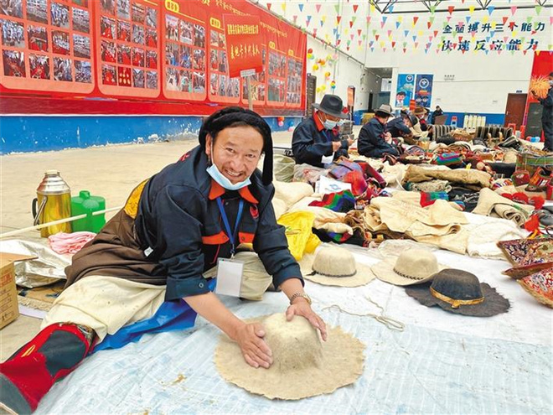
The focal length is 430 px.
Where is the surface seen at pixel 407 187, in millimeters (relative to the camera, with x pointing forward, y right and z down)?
(4676, 1441, -221)

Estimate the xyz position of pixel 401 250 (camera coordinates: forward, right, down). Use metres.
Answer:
(2.95, 0.87, 0.30)

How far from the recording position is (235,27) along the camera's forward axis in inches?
138

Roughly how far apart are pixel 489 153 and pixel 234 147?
6967mm

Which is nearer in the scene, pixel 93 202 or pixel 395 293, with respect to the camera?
pixel 395 293

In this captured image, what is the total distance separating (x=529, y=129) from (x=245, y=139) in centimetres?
1629

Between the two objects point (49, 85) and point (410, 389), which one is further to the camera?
point (49, 85)

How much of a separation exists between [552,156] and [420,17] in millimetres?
18479

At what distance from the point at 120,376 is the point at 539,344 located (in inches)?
64.2

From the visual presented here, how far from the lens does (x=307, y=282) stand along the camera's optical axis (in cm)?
232

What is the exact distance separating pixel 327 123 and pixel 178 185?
3223mm

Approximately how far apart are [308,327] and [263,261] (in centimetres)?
44

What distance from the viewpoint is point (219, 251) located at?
178cm

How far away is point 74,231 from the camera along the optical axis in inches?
109

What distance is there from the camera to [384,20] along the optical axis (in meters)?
21.0

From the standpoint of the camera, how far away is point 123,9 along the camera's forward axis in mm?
7699

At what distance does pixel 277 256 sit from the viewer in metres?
1.77

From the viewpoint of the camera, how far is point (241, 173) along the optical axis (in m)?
1.59

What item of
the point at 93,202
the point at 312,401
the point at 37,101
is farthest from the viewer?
the point at 37,101

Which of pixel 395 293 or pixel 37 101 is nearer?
pixel 395 293

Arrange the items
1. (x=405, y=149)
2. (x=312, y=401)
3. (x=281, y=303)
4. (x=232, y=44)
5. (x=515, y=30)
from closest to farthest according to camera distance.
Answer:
(x=312, y=401)
(x=281, y=303)
(x=232, y=44)
(x=405, y=149)
(x=515, y=30)

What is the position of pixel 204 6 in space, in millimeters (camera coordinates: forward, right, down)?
(9898, -1667, -4679)

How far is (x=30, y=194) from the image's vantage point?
415cm
